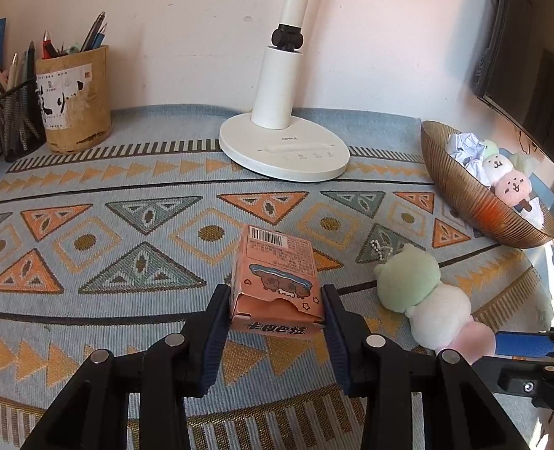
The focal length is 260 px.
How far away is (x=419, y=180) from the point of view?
1.067 feet

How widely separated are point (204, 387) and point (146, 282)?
99mm

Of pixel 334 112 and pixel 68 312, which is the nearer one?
pixel 68 312

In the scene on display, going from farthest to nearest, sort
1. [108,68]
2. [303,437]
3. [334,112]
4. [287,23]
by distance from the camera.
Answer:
[334,112] > [108,68] > [287,23] > [303,437]

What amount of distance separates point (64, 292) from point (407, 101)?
551 mm

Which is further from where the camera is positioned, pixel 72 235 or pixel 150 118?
pixel 150 118

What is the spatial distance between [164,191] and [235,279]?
13.6cm

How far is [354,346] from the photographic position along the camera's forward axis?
76 mm

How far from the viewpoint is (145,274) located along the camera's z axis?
0.483ft

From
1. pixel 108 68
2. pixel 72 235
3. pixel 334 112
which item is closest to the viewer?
pixel 72 235

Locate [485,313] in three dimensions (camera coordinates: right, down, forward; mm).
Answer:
(191, 81, 171)

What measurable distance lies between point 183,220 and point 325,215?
0.12m

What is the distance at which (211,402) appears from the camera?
103 mm

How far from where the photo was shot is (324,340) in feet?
0.46

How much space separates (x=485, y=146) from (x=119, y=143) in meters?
0.45

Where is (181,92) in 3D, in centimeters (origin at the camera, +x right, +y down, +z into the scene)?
(-13.1, -18.3, 30.6)

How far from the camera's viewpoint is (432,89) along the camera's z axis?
39.5 cm

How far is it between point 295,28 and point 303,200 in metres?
0.20

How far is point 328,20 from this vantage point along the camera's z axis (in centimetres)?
27.8

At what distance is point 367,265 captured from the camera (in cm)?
19.0

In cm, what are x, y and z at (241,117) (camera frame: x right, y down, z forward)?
(-4.5, -13.7, 30.9)

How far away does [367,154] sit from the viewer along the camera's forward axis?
343mm

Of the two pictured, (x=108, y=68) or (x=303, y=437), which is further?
(x=108, y=68)
